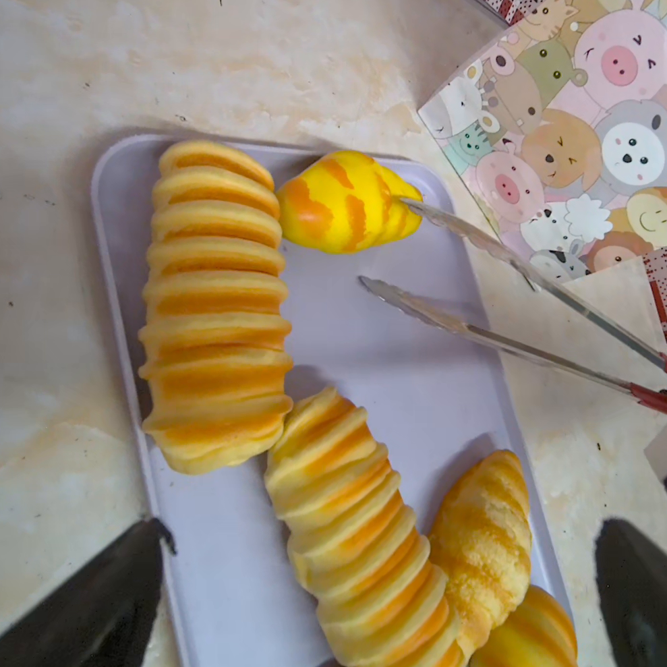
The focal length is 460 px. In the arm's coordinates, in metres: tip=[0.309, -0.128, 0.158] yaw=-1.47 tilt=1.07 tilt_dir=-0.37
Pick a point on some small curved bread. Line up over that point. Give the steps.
Small curved bread: at (347, 204)
Where the gripper would land: (158, 531)
Error right in the image ≈ 0.065 m
Error up in the image ≈ 0.162 m
Image right, in the arm's axes = (cos(yaw), sin(yaw)) = (cos(-1.47), sin(-1.47)) = (0.101, -0.995)
Image up, in the arm's axes = (-sin(yaw), cos(yaw)) = (0.995, 0.101)
Move = error right · image right + error up · image up = 0.065 · (0.101, -0.995) + 0.162 · (0.995, 0.101) = (0.168, -0.048) m
New position = tip + move = (0.309, -0.128) + (0.168, -0.048) = (0.477, -0.176) m
Distance to move = √(0.168² + (-0.048)²) = 0.175 m
Lined up to begin with (within 0.02 m)? 0.175 ≥ 0.02, so no
